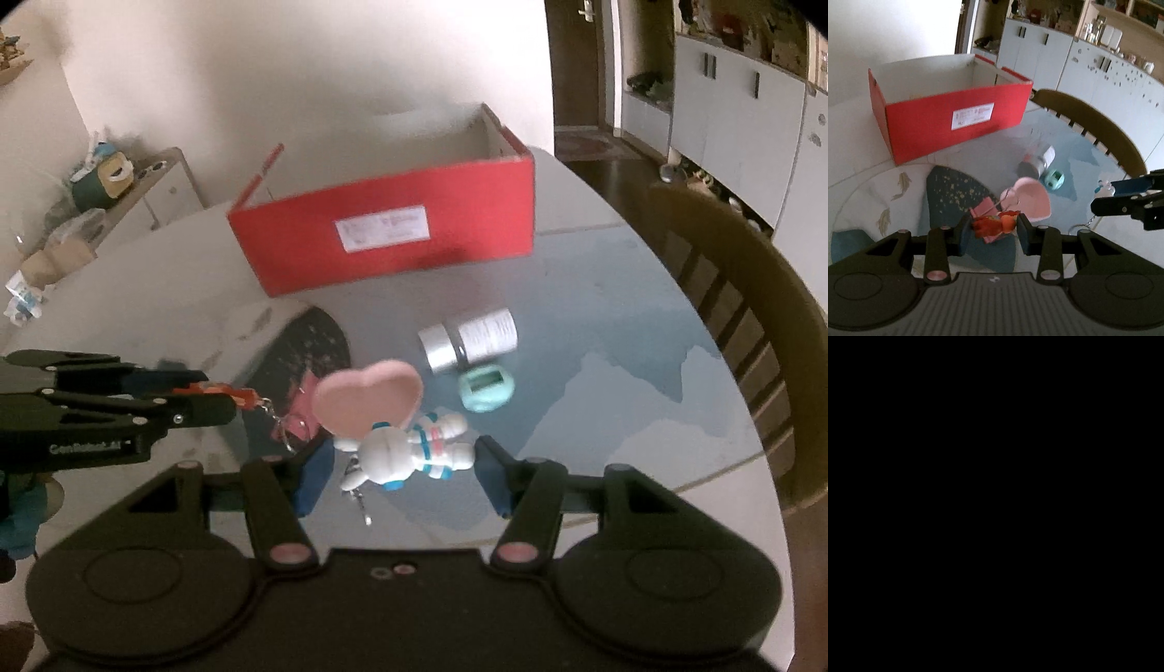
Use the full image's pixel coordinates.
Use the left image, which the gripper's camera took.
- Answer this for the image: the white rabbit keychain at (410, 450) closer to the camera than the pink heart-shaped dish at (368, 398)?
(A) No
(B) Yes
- B
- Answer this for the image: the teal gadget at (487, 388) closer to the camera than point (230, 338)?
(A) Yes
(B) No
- A
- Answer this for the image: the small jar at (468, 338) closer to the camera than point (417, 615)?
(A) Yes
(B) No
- B
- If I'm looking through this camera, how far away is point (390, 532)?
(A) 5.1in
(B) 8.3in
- B
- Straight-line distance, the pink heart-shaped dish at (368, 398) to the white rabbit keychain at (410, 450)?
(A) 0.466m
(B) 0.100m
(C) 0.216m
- B
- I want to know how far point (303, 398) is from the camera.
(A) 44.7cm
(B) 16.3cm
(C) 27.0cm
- C
